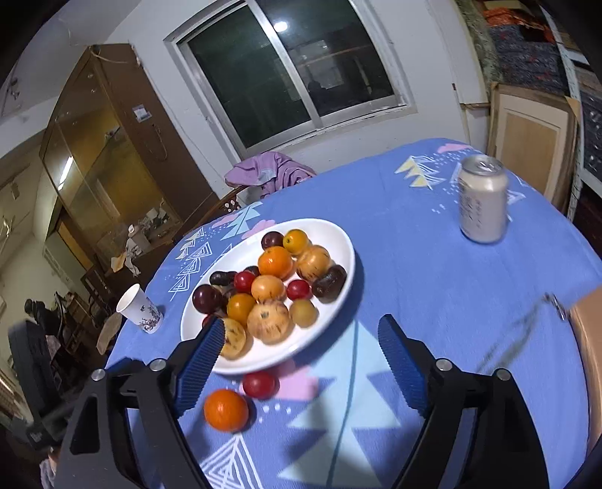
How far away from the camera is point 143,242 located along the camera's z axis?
1.188 meters

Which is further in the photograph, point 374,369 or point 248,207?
point 248,207

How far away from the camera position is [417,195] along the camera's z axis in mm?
337

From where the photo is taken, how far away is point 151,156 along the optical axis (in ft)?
3.223

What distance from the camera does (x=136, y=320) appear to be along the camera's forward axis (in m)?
0.345

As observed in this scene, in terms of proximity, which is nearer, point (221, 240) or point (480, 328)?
point (480, 328)

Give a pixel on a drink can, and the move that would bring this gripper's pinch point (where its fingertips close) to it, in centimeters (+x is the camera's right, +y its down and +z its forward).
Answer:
(482, 198), offset (18.4, -9.7, 5.1)

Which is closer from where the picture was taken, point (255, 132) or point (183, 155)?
point (183, 155)

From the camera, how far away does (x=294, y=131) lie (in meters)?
1.311

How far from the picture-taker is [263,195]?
1.165 m

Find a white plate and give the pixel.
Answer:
[339,241]

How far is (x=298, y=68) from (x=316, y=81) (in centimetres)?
13.9

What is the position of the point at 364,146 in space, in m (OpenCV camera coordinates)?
(0.359, -0.634, 1.197)

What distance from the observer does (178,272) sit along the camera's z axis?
522 mm

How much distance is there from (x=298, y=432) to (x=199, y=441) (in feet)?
0.402

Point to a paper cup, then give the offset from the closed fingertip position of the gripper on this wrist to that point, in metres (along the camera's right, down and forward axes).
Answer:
[140,314], offset (-0.303, 0.071, 0.216)

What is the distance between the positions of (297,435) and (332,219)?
0.322m

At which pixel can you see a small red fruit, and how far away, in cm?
(258, 384), 19.0 cm

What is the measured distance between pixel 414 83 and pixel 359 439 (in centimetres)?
144.4

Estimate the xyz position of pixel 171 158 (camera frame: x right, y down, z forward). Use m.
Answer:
(-0.784, -0.587, 1.130)

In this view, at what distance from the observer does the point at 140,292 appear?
1.164ft
